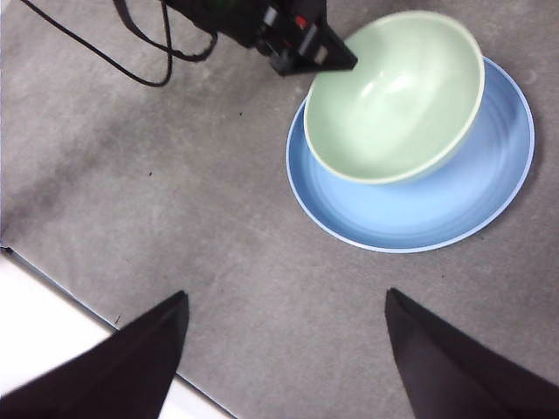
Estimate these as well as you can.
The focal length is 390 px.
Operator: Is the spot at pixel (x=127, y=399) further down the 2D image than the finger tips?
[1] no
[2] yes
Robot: 2
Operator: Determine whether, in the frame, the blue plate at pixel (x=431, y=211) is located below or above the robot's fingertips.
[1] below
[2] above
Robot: 2
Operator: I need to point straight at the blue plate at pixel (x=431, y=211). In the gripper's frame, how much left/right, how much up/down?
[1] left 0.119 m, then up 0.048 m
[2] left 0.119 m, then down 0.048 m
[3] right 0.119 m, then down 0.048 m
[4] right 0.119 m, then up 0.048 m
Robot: 3
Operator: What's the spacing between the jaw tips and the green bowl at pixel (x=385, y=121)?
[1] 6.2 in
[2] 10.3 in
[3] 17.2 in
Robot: 2
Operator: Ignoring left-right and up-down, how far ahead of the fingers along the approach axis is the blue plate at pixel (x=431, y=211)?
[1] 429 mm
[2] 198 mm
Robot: 2
